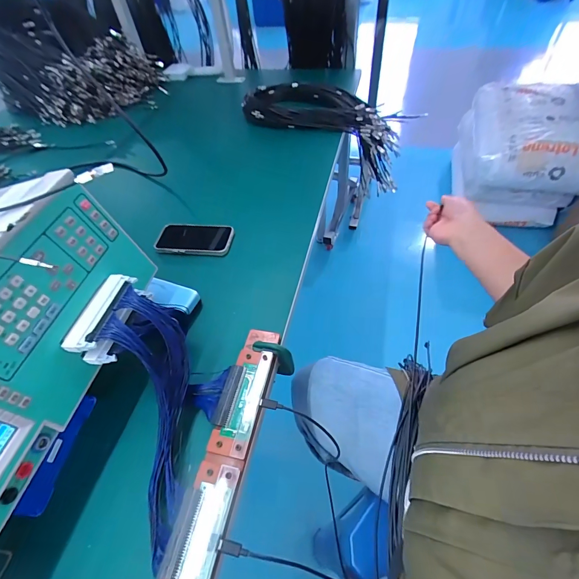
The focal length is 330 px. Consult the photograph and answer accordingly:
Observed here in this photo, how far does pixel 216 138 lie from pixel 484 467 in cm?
103.1

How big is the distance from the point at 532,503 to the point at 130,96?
129.5 cm

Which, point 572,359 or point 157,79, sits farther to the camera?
point 157,79

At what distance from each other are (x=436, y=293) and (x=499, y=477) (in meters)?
1.255

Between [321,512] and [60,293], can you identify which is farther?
[321,512]

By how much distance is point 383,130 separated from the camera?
0.880m

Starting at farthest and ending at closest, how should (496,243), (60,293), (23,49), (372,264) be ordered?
(372,264) → (23,49) → (496,243) → (60,293)

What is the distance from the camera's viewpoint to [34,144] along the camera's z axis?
0.925 metres

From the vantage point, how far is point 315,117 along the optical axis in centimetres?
86.2

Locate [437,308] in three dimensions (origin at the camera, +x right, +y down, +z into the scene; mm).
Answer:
(618, 78, 1366)

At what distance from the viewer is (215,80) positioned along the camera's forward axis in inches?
43.80

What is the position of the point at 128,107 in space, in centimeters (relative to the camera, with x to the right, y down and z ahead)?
(-50.1, -56.9, 101.9)

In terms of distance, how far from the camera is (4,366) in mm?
308

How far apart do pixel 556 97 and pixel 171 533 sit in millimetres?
2010

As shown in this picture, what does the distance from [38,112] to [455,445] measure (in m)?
1.323

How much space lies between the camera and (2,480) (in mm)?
308

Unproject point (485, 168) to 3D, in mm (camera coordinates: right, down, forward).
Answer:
(846, -523, 1407)

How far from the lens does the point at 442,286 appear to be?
1348 mm

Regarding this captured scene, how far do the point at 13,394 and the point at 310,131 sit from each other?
2.784 ft

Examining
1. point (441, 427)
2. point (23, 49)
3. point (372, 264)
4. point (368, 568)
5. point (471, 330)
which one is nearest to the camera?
point (441, 427)

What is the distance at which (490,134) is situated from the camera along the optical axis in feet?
4.928

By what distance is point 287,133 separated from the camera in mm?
909

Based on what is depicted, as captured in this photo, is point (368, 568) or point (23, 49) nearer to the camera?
point (368, 568)
